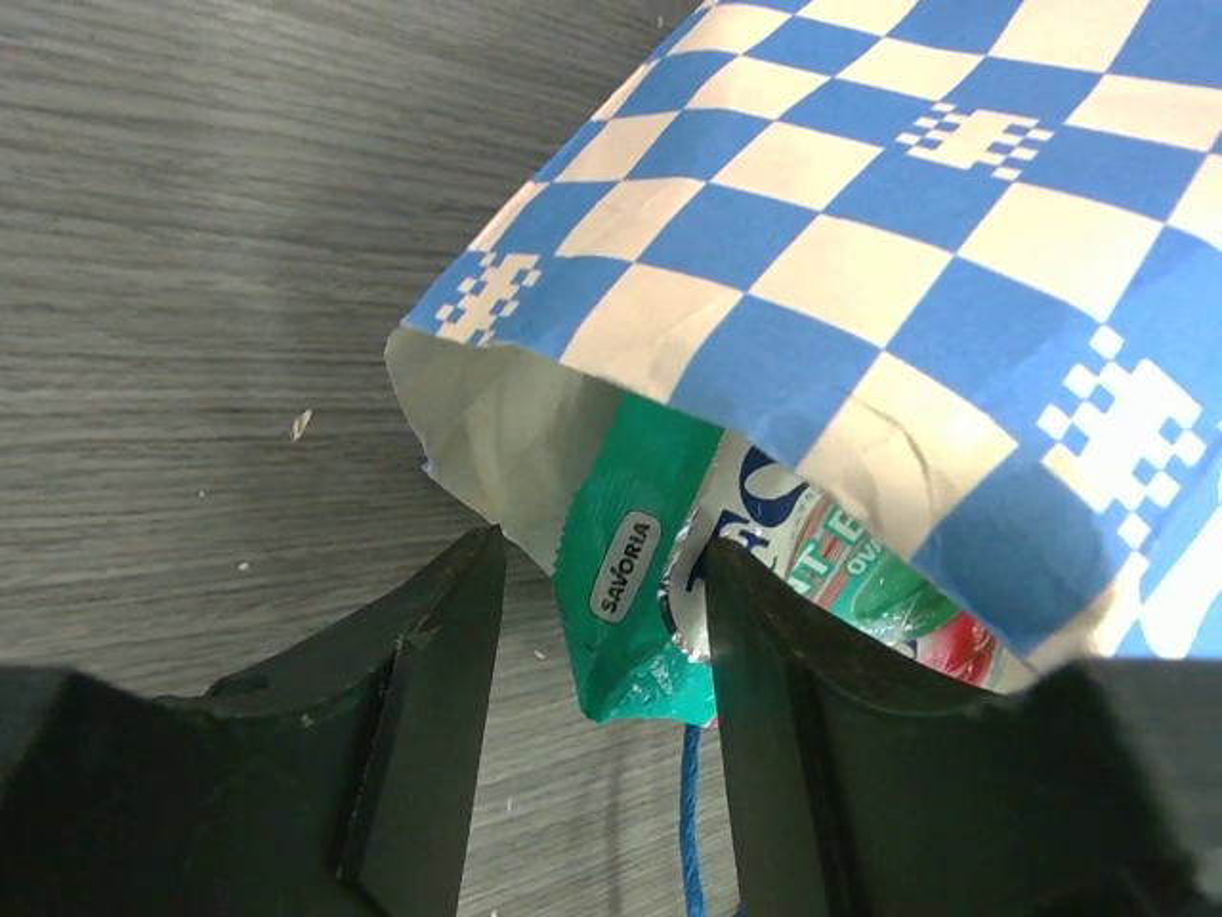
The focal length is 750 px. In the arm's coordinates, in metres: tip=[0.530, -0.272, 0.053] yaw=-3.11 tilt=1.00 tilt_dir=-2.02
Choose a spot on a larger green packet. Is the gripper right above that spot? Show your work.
Larger green packet: at (673, 486)
Going straight down, the gripper lands at: (600, 547)
Gap right in the image ~ -0.002 m
Gap up in the image ~ 0.014 m
Image right, in the arm's axes = (cos(yaw), sin(yaw)) = (cos(-3.11), sin(-3.11)) = (-1.000, -0.032)
Image up, in the arm's axes = (-sin(yaw), cos(yaw)) = (0.032, -1.000)
Move = gap right * image right + gap up * image up = -0.002 * (-1.000, -0.032) + 0.014 * (0.032, -1.000) = (0.002, -0.014) m
Goal = tip + move = (0.530, -0.272) + (0.002, -0.014) = (0.532, -0.286) m
Distance to move = sqrt(0.002**2 + (-0.014)**2) = 0.014 m
Lined up (within 0.02 m)? 0.014 < 0.02, so yes
